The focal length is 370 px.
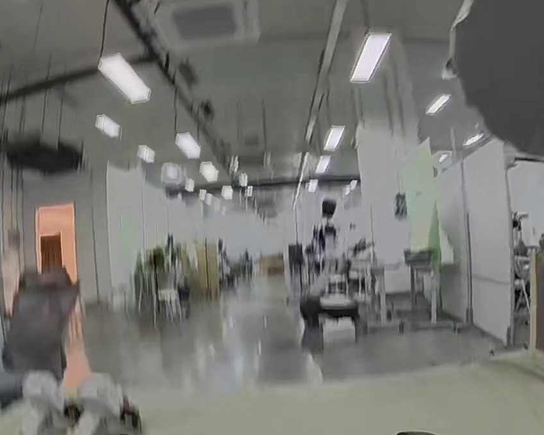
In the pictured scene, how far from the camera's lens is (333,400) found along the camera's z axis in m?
0.997

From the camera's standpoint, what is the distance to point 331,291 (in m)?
4.782

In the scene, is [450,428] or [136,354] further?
[136,354]

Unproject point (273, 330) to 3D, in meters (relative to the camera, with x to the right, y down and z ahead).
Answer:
(0.023, 1.408, 4.389)

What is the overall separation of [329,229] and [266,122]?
460.2cm

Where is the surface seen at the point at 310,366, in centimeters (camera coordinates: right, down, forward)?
(33.5, 124.3, 287.9)

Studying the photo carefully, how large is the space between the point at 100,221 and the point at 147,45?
4013 mm

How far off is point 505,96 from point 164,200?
6.902 m

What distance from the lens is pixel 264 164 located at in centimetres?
824.2

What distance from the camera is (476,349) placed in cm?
265.5

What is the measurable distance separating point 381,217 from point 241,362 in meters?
3.803

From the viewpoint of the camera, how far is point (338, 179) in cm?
764.7

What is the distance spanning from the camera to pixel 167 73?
4.975 meters

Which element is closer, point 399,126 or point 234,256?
point 399,126

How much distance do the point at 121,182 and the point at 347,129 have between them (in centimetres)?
474.9

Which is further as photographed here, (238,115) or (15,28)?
(238,115)

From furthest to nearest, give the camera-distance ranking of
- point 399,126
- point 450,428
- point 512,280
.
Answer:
point 399,126 → point 512,280 → point 450,428

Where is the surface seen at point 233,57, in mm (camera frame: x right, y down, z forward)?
(-759, -3324, 7110)

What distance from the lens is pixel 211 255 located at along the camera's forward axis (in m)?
7.269

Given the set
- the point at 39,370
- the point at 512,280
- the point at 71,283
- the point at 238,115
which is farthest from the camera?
the point at 238,115

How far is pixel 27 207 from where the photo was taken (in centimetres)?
640.5

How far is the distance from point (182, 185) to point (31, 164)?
322.0 cm

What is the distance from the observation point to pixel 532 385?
0.840 metres
